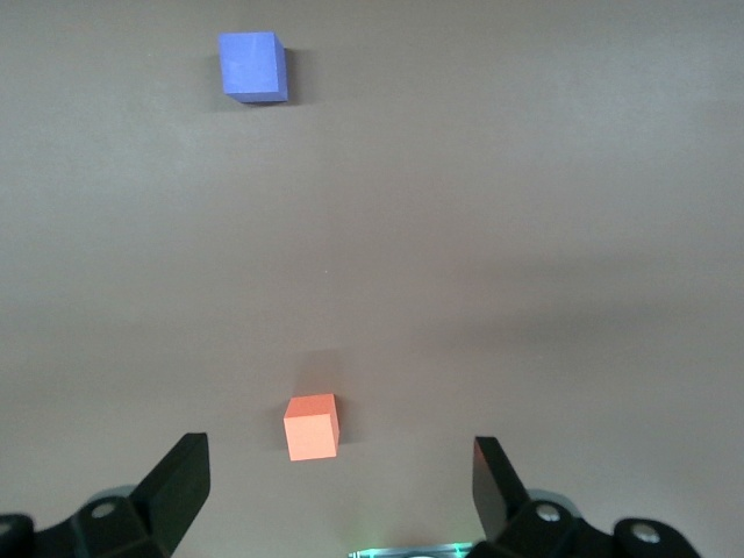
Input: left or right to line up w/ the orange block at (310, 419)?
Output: Left.
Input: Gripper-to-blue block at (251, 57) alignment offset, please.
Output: 11.6 centimetres to the left, 25.9 centimetres up.
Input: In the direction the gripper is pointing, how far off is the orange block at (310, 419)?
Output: 39.9 centimetres.
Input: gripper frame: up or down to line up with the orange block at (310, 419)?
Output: Down.
